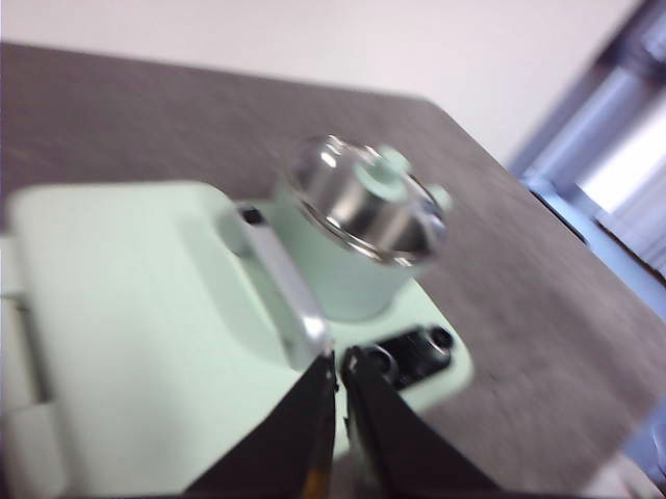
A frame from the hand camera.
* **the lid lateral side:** Right.
